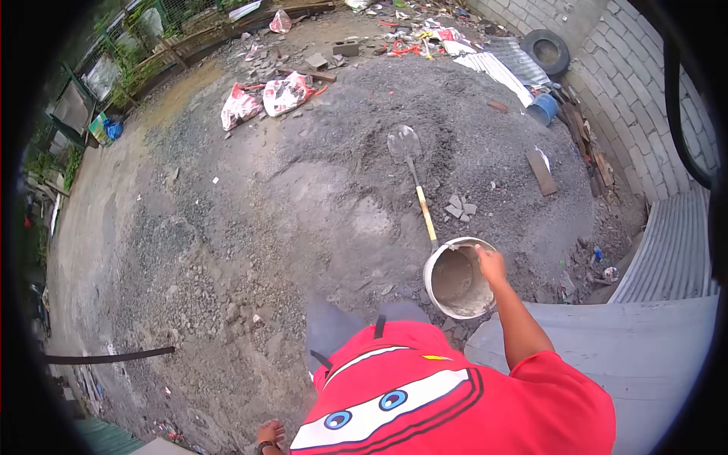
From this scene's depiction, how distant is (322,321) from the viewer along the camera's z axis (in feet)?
2.204

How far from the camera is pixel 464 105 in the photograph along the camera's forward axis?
1.652 m

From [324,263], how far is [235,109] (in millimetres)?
1501

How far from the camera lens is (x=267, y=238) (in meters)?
1.485

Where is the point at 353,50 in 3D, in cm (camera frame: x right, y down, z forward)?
(-17.9, -176.7, 180.8)

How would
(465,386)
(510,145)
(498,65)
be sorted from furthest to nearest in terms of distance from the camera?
(498,65), (510,145), (465,386)

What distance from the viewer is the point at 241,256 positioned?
56.03 inches

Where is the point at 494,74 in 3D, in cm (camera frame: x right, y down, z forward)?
(131.6, -164.5, 182.7)

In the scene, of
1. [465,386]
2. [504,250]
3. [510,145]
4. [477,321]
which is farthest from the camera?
[510,145]

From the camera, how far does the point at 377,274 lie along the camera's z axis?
4.711 feet

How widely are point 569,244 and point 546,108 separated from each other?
1263 millimetres

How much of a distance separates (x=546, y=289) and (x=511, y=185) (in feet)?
2.711

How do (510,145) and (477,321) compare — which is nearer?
(477,321)

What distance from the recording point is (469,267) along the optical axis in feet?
3.541

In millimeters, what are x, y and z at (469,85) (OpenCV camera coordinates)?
(867, -1263, 1648)

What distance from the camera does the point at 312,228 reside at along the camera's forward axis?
1.541 m

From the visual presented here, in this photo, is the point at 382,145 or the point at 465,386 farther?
the point at 382,145

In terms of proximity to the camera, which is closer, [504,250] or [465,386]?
[465,386]

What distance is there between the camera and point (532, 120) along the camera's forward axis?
1.593 metres

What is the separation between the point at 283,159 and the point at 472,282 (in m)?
1.535

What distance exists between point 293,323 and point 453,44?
9.334 ft

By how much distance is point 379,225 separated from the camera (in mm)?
1581

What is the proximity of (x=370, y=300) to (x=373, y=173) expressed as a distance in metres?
0.846
